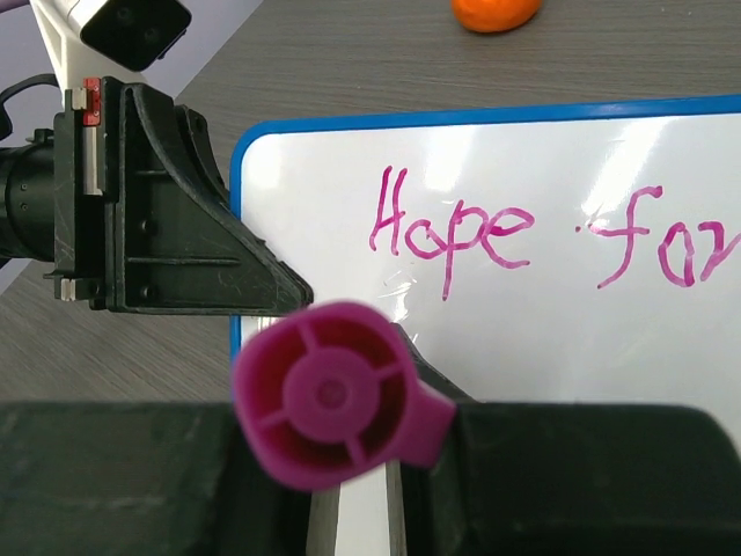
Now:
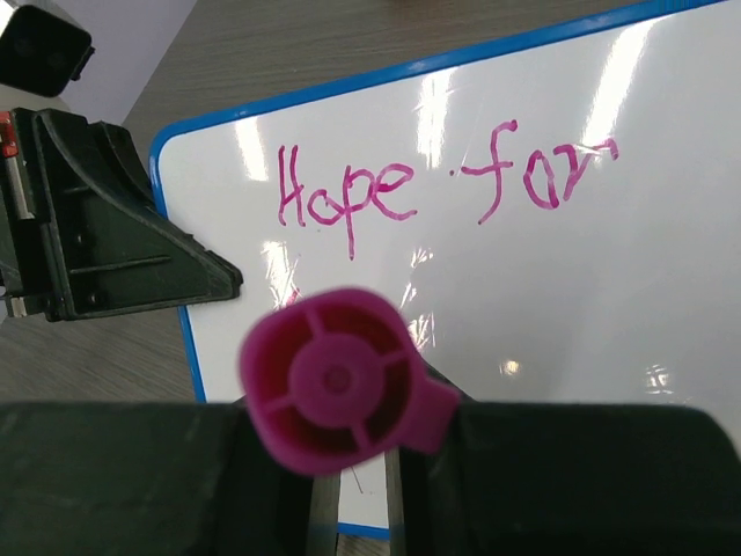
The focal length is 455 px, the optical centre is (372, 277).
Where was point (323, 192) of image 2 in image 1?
[426, 223]
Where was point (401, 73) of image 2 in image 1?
[541, 115]
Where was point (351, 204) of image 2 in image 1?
[456, 241]
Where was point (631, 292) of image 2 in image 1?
out of view
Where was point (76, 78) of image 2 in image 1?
[161, 57]
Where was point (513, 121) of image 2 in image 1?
[658, 187]
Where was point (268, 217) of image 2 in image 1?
[356, 238]
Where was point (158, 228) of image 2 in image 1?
[232, 228]
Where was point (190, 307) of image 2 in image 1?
[247, 318]
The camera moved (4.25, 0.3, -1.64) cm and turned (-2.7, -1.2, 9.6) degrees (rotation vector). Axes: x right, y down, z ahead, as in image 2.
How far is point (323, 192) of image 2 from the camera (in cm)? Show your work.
Same point in image 1: (426, 223)
Lens distortion: small
Corrected for the turn = (426, 223) rotated by (2.7, 1.2, -9.6) degrees = (424, 192)
Disparity in x = 424 - 323 = 101 px
Pixels from centre = 424 - 372 = 52 px
Depth = (focal length * move right - pixels from centre * move ahead) / disparity = (455 * 4.25 - 52 * (-1.64)) / 101 = (1933.75 - (-85.28)) / 101 = 2019.03 / 101 = 20.0 cm
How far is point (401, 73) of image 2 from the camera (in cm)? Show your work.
Same point in image 1: (541, 115)
Lens distortion: small
Corrected for the turn = (541, 115) rotated by (2.7, 1.2, -9.6) degrees = (523, 61)
Disparity in x = 523 - 401 = 122 px
Pixels from centre = 523 - 372 = 151 px
Depth = (focal length * move right - pixels from centre * move ahead) / disparity = (455 * 4.25 - 151 * (-1.64)) / 122 = (1933.75 - (-247.64)) / 122 = 2181.39 / 122 = 17.9 cm
